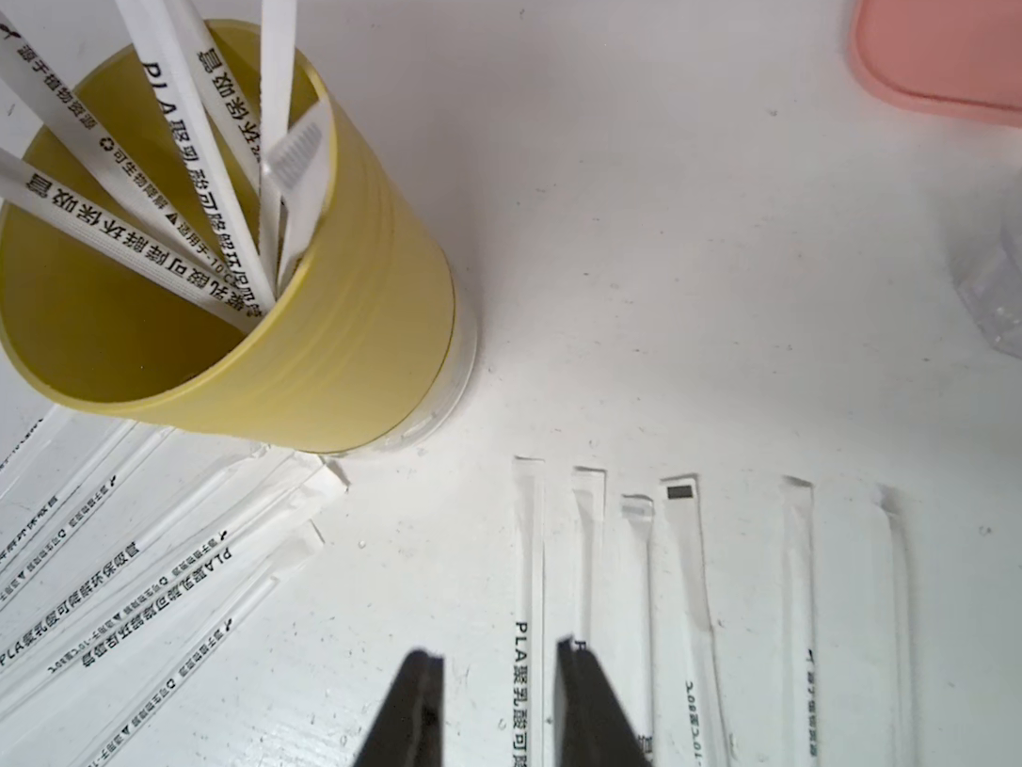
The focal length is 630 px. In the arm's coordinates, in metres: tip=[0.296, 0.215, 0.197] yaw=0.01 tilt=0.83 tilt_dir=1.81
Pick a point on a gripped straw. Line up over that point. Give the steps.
Gripped straw: at (177, 92)
Going straight down, the gripper lands at: (596, 602)
Offset right in the picture ≈ -0.086 m
Offset up in the picture ≈ 0.119 m
Picture right, in the arm's axes = (cos(yaw), sin(yaw)) = (cos(0.01), sin(0.01)) = (1.000, 0.010)
Picture up, in the arm's axes = (-sin(yaw), cos(yaw)) = (-0.010, 1.000)
Move = offset right * picture right + offset up * picture up = -0.086 * (1.000, 0.010) + 0.119 * (-0.010, 1.000) = (-0.087, 0.118) m
Goal = tip + move = (0.296, 0.215) + (-0.087, 0.118) = (0.209, 0.333) m
Length of the move = sqrt((-0.087)^2 + 0.118^2) = 0.147 m
Lined up before moving (within 0.02 m)? 0.147 >= 0.02, so no
